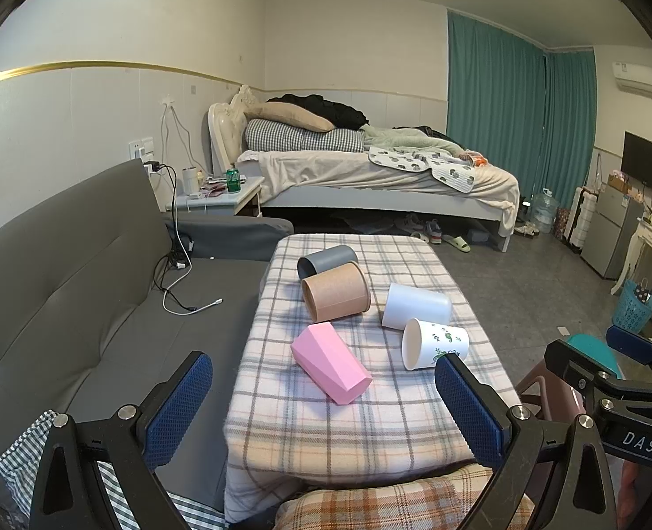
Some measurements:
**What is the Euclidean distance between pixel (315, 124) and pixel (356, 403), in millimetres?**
That's roughly 1780 mm.

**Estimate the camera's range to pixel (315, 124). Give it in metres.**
The depth is 1.68 m.

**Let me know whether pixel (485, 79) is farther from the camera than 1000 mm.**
Yes

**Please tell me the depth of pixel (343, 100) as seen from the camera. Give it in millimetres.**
2704 mm from the camera.

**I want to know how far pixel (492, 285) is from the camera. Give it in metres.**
Roughly 1.44 m from the viewpoint.

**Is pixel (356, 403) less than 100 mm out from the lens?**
No

